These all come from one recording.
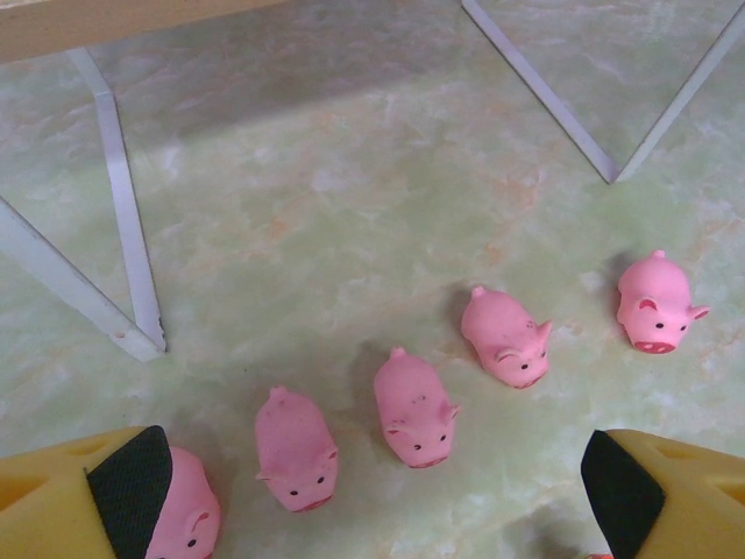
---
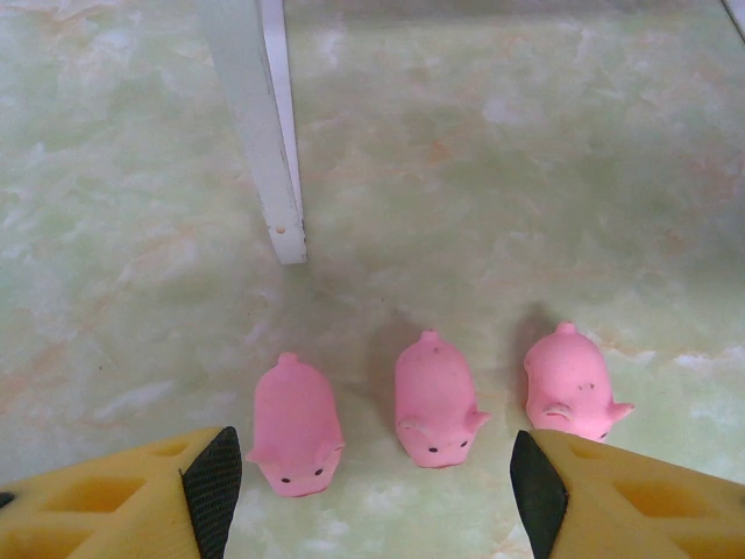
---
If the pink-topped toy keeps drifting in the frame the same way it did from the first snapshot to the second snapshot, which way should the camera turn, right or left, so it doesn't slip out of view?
Left.
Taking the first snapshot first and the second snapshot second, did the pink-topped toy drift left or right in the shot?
Left.
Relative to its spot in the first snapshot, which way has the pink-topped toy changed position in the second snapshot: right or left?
Left.
